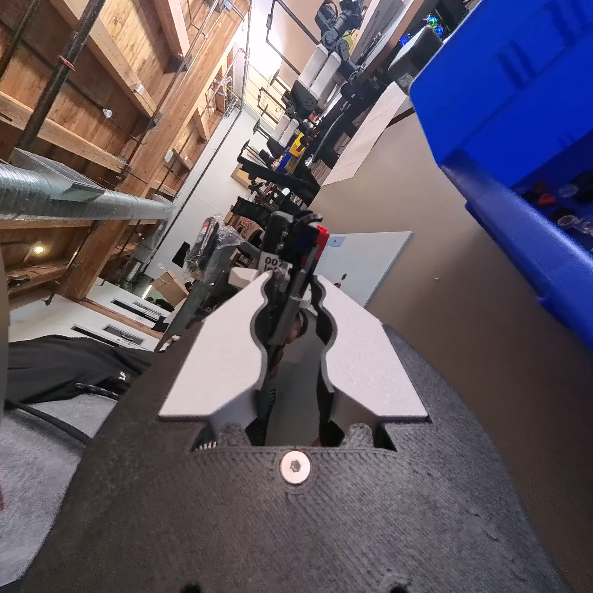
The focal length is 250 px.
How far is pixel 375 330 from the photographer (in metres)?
0.093

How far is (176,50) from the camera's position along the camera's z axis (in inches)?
170.15

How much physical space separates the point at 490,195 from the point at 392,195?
0.212 metres

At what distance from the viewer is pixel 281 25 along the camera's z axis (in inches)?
142.51

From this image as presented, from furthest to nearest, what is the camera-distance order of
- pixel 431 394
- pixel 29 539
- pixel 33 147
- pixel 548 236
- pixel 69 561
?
pixel 33 147, pixel 29 539, pixel 548 236, pixel 431 394, pixel 69 561

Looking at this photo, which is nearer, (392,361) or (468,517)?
(468,517)

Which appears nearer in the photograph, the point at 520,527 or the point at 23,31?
the point at 520,527

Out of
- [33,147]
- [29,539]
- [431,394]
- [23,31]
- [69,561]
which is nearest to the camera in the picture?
[69,561]

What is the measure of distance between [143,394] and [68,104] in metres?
5.040

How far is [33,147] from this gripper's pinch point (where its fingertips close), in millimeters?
4838

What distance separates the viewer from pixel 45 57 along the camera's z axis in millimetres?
2656

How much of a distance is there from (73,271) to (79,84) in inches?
126.21

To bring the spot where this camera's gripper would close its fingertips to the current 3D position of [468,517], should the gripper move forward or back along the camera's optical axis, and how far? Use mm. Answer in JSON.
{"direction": "back", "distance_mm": 108}

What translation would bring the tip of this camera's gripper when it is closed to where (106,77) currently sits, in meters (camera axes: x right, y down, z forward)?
(-2.718, -3.110, 3.400)

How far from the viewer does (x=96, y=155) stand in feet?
12.596

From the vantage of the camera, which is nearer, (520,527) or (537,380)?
(520,527)

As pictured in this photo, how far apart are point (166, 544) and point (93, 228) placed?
603.7 cm

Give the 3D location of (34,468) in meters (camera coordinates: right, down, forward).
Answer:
(-0.225, 0.147, 0.213)

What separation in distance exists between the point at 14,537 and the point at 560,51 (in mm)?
465

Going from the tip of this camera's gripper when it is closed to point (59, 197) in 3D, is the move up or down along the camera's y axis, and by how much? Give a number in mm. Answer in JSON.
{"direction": "up", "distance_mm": 1000}

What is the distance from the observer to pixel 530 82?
0.145 meters

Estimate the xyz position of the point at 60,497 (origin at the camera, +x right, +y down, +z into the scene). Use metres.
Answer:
(-0.198, 0.168, 0.208)

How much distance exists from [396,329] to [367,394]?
14.7 cm

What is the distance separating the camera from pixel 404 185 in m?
0.310

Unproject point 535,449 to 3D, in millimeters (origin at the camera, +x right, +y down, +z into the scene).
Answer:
(102, 65, 106)

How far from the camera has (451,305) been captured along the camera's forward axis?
0.569 ft

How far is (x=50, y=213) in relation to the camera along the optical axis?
8.511ft
